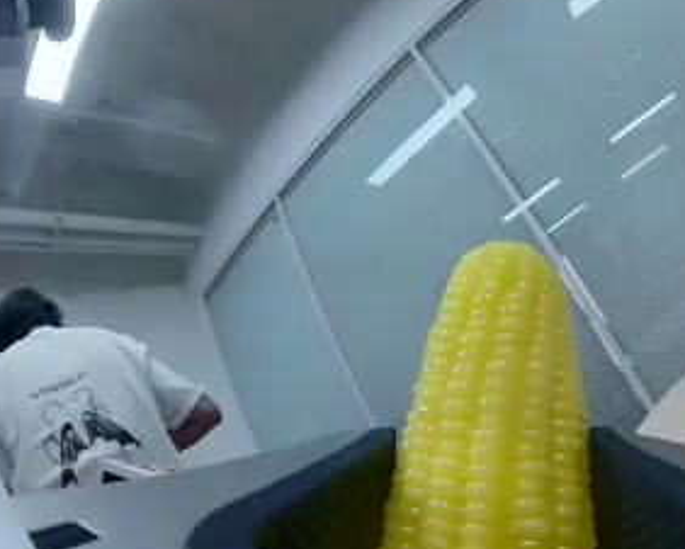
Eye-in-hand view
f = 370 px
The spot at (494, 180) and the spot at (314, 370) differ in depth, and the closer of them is the spot at (494, 180).
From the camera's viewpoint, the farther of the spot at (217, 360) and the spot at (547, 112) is the spot at (217, 360).
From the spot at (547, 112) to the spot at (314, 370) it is 1.6 metres.
